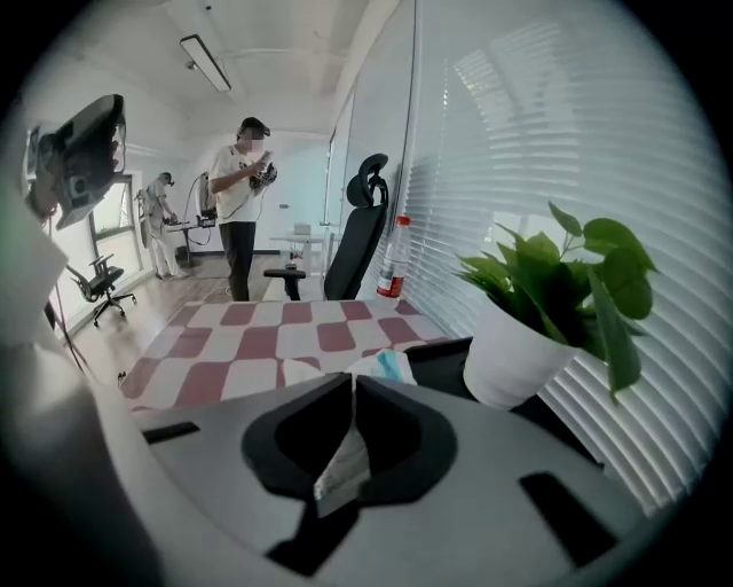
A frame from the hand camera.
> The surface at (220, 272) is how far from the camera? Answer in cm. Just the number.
233.8
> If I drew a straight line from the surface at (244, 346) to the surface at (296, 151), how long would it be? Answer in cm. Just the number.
387.4
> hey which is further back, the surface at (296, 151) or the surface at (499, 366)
surface at (296, 151)
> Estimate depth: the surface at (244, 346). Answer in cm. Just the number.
25.9
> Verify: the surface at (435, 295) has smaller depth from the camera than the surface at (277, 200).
Yep
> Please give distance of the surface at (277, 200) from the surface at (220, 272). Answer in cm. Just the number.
175.3
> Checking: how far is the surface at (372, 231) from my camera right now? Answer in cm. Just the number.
43.6
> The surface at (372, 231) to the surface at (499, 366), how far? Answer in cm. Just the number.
39.9
